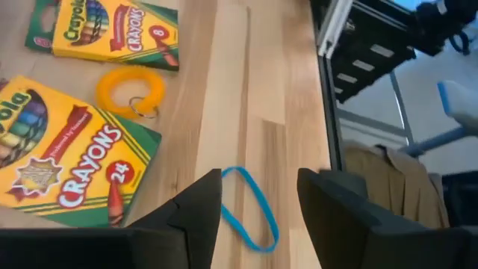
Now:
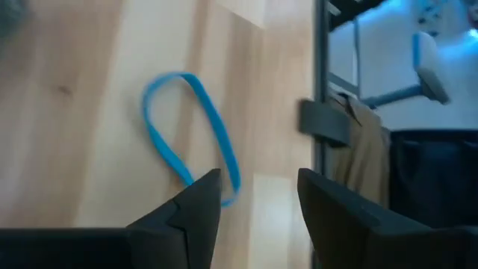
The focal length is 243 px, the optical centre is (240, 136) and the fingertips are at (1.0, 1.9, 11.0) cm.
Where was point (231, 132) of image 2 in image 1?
[270, 200]
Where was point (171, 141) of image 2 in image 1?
[232, 211]
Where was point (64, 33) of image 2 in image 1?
[173, 155]
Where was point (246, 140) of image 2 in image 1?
[280, 203]
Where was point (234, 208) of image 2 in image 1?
[276, 252]
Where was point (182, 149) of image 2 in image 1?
[239, 216]
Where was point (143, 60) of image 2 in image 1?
[212, 162]
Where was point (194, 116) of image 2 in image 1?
[245, 193]
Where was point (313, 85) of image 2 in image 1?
[329, 156]
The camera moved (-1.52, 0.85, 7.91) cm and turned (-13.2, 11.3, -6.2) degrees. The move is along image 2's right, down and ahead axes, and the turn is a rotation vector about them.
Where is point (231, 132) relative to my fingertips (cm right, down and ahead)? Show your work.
In image 1: (270, 200)
Lens distortion: small
Without the rotation = (270, 200) rotated by (13.2, -11.3, 6.2) degrees = (218, 143)
Shift in x = 218 - 231 = -13 px
Pixels from centre = 218 - 240 = -22 px
Depth = (focal length * move right - pixels from centre * move ahead) / shift = (243 * (-1.52) - (-22) * 7.91) / (-13) = (-369.36 - (-174.02)) / (-13) = -195.34 / (-13) = 15.0 cm
Right of the camera = (x - centre x) * depth / focal length = (231 - 240) * 15.0 / 243 = -0.6 cm
Down from the camera = (y - centre y) * depth / focal length = (132 - 136) * 15.0 / 243 = -0.2 cm
From the fingertips = (right, down, depth) - fingertips = (-0.6, -0.2, 15.0) - (1.0, 1.9, 11.0) = (-1.6, -2.1, 4.0) cm
Between the fingers? no
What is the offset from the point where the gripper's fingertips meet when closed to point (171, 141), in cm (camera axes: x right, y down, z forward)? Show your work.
In image 1: (232, 211)
Lens distortion: small
Without the rotation = (232, 211) rotated by (13.2, -11.3, 6.2) degrees = (179, 150)
Shift in y = 150 - 141 = 9 px, too small to triangulate
Depth by eye ~ 12.2 cm
Right of the camera = (x - centre x) * depth / focal length = (171 - 240) * 12.2 / 243 = -3.5 cm
Down from the camera = (y - centre y) * depth / focal length = (141 - 136) * 12.2 / 243 = 0.3 cm
From the fingertips = (right, down, depth) - fingertips = (-3.5, 0.3, 12.2) - (1.0, 1.9, 11.0) = (-4.5, -1.6, 1.2) cm
Between the fingers? no
